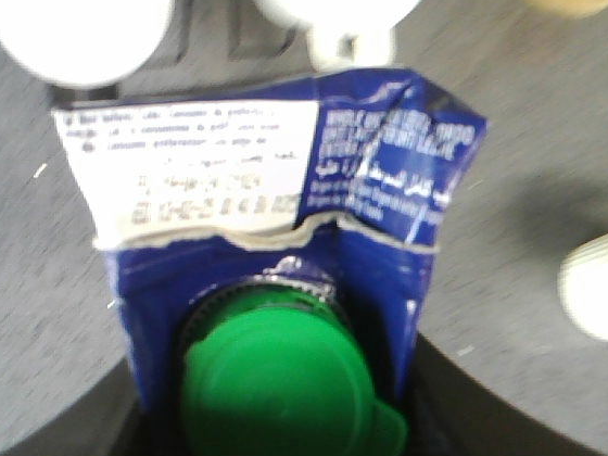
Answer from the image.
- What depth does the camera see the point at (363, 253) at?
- Approx. 8.5 centimetres
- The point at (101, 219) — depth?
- Approx. 7.1 centimetres
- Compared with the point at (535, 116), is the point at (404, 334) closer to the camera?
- Yes
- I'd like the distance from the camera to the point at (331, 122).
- Approx. 7.7 centimetres
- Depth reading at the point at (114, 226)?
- Approx. 7.2 centimetres
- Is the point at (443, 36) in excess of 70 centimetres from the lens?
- No
